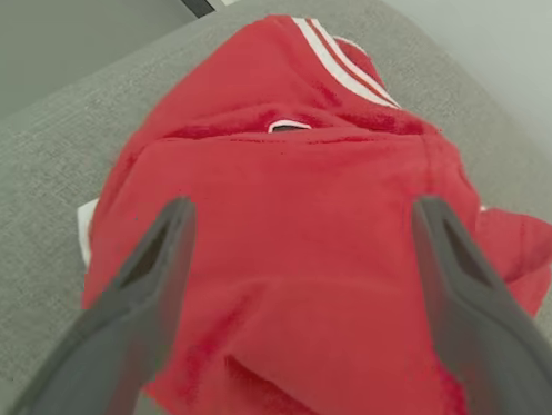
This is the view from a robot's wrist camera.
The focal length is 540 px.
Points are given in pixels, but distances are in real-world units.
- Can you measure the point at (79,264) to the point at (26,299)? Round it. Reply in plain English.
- approx 2 cm
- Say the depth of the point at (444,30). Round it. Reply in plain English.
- It's 46 cm away.
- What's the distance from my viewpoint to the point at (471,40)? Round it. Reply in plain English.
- The depth is 45 cm.
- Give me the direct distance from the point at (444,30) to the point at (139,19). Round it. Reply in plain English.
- Close to 40 cm.
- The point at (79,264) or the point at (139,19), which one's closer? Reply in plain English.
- The point at (79,264) sits closer.
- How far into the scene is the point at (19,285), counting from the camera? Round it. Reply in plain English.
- The camera is 21 cm from the point at (19,285).
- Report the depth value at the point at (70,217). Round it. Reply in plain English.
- Maybe 23 cm.
